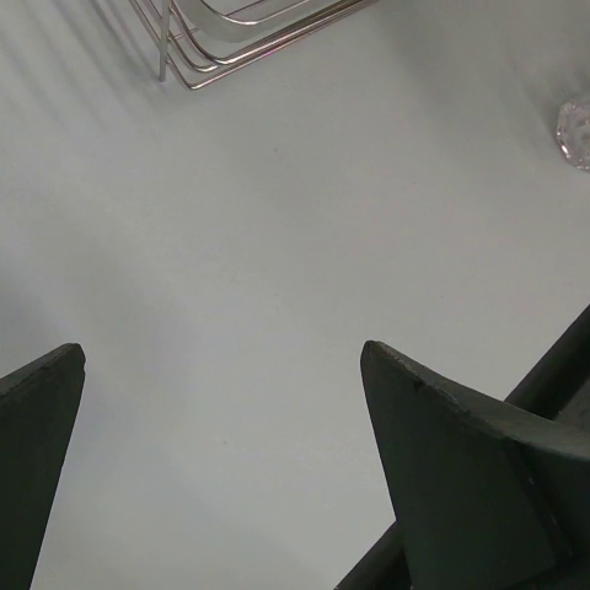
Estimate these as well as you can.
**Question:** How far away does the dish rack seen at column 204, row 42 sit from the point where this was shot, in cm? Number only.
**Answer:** 29.8

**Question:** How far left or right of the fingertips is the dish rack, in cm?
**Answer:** 1.1 left

